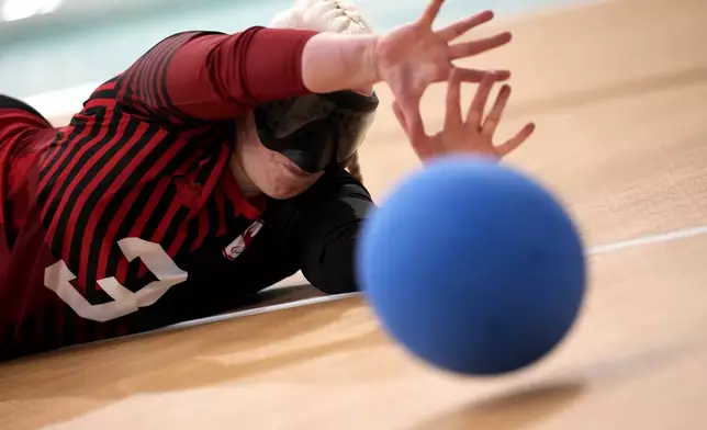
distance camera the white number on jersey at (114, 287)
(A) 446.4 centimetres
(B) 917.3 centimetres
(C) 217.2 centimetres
C
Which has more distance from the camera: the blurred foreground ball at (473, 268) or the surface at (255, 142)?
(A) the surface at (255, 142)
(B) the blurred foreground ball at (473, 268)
A
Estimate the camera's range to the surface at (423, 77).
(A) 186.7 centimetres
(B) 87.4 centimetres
A
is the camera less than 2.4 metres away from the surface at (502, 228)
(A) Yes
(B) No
A
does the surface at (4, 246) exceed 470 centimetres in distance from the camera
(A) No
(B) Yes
A
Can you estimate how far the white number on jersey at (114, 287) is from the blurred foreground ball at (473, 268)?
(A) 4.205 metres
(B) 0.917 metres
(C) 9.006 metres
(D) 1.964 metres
B
